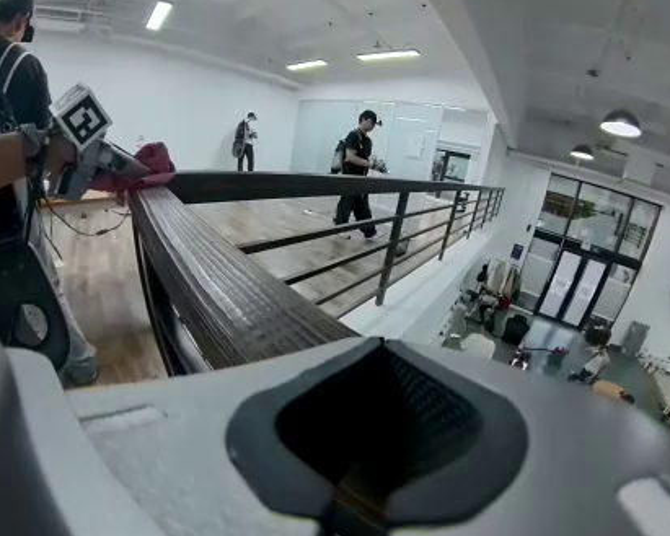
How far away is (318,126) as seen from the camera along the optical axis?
560.7 centimetres

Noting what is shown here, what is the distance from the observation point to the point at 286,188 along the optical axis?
0.754 meters

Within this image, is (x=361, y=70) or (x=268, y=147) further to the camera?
(x=268, y=147)

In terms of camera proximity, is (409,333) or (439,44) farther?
(439,44)

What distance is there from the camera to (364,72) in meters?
4.453

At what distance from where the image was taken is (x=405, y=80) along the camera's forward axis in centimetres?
395.4

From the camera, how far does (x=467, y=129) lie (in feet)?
16.903

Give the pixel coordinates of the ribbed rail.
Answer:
(206, 276)

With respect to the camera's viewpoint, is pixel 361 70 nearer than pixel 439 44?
No

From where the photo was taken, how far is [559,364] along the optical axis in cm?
429.8

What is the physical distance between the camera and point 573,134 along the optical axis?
12.103 ft

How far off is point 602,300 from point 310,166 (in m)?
9.224

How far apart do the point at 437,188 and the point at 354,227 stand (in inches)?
38.12

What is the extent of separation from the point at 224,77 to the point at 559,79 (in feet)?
23.240

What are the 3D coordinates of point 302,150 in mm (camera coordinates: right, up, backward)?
(-962, 3092, -6150)

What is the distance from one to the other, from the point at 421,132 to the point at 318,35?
3121mm

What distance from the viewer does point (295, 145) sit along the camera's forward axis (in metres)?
6.255

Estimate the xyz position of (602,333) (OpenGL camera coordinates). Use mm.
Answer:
(7307, -2310, -4511)

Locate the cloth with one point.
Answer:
(158, 158)
